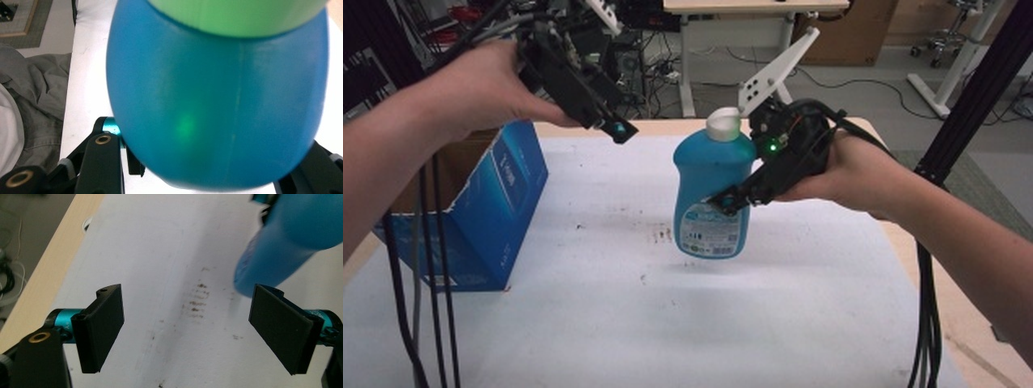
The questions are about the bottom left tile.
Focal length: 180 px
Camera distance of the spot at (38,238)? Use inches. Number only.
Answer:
51.0
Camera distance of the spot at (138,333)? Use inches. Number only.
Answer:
11.8
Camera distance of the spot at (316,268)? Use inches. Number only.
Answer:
12.2
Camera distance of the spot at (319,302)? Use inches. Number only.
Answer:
11.5
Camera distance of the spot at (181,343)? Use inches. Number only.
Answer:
11.3
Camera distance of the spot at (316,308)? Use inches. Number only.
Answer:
11.4
